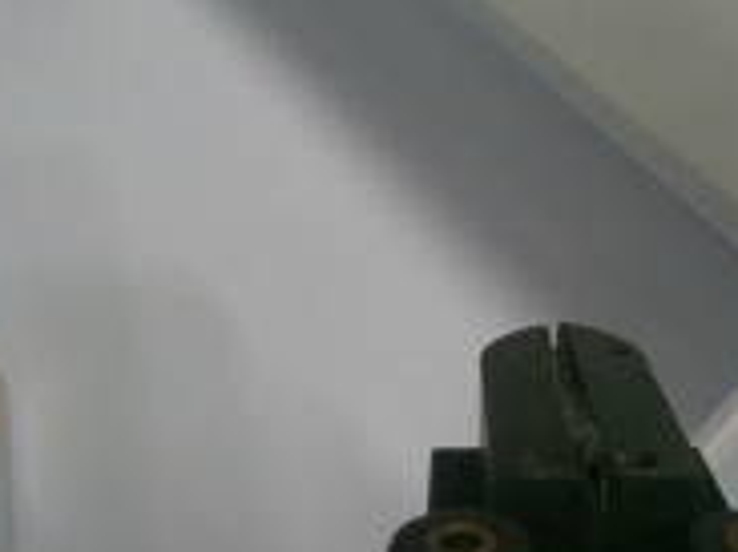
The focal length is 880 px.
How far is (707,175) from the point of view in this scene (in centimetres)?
18.0

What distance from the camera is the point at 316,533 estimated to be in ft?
0.568

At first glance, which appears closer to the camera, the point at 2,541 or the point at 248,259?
the point at 2,541

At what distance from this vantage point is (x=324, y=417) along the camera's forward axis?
0.185 meters

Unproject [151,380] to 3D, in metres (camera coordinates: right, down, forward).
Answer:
(-0.047, 0.023, 0.197)

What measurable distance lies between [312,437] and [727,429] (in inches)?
3.32

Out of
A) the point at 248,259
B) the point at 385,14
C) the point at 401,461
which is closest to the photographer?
the point at 401,461

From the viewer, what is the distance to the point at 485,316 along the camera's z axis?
19.0cm

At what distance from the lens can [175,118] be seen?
9.19 inches

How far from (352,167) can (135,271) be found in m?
0.056

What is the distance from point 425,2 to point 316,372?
108 millimetres

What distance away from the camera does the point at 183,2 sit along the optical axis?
0.832 feet

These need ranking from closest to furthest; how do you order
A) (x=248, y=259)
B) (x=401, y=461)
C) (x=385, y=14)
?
(x=401, y=461)
(x=248, y=259)
(x=385, y=14)

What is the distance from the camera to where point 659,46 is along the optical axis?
19.9 centimetres

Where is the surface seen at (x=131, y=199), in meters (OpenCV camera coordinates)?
(-0.057, -0.018, 0.223)

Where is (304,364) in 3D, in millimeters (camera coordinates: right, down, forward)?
(-13, 20, 193)

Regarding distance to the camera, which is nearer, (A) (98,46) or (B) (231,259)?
(B) (231,259)

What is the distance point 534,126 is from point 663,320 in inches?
2.34

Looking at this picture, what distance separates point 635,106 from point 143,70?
0.129 metres

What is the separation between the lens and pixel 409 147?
216 millimetres

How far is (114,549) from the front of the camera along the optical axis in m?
0.179

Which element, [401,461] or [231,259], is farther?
[231,259]
